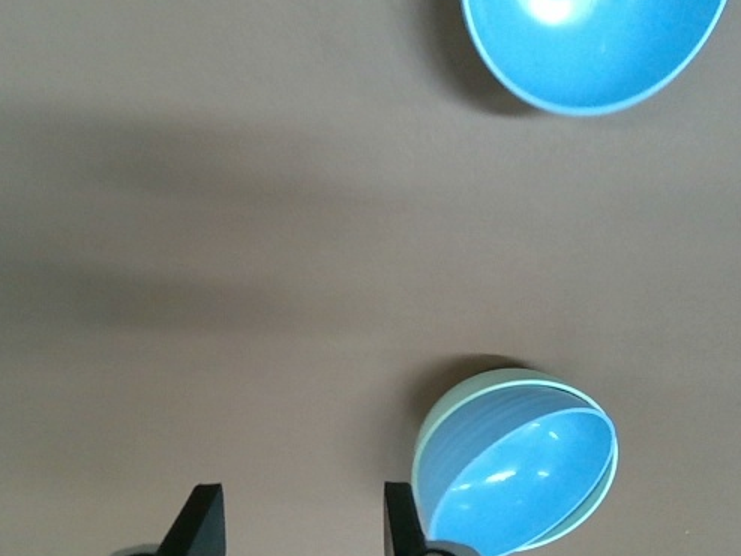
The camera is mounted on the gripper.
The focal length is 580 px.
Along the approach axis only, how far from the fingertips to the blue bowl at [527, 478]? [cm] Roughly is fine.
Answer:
The blue bowl at [527, 478] is 22 centimeters ahead.
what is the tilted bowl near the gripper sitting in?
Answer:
a pale green bowl
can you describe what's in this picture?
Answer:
a wrist camera view of a plain greyish-brown surface with a blue bowl at the top, a smaller blue bowl nested in a pale green one near the bottom, and two dark gripper fingers at the lower edge.
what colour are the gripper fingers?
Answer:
black
